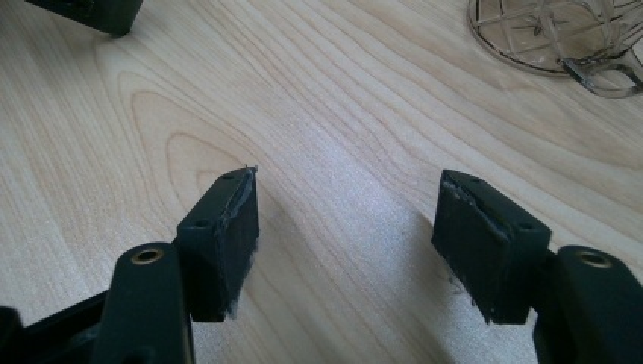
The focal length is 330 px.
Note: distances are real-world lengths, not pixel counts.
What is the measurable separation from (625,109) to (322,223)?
0.134m

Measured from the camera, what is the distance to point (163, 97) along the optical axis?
134 mm

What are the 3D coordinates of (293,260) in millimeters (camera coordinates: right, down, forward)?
(-8, 24, 102)

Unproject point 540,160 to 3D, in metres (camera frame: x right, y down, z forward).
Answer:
(0.081, -0.008, 0.121)

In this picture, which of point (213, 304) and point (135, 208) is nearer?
point (213, 304)

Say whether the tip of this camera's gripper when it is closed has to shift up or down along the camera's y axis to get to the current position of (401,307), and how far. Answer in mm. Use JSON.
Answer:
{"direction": "down", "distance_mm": 30}

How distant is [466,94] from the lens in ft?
0.447

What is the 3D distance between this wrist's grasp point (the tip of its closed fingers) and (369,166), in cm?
1.6

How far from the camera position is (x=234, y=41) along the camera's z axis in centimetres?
15.1

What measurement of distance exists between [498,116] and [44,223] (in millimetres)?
168

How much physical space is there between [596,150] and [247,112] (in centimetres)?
13.4

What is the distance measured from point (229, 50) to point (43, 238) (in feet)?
0.331

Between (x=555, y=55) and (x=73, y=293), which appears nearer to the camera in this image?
(x=73, y=293)

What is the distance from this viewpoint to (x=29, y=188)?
0.113 m

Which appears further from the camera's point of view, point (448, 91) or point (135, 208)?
point (448, 91)

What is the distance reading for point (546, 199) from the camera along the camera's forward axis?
11.3cm

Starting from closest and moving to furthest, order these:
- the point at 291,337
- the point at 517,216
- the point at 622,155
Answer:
the point at 517,216 < the point at 291,337 < the point at 622,155

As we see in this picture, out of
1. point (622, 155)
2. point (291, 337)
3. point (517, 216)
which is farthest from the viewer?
point (622, 155)

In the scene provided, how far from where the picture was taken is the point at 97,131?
0.126 meters

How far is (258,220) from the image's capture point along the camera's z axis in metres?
0.108

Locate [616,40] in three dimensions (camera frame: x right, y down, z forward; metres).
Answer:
(0.115, -0.055, 0.127)

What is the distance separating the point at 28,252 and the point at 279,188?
3.18 inches

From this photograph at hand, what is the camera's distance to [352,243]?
0.104m

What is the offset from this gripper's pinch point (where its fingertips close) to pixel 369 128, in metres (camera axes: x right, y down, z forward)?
(0.010, -0.027, 0.015)

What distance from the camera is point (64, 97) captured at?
13.4 cm

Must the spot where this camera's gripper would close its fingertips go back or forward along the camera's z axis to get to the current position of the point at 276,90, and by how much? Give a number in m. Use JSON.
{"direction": "forward", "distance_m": 0.024}

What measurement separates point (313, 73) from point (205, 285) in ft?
0.335
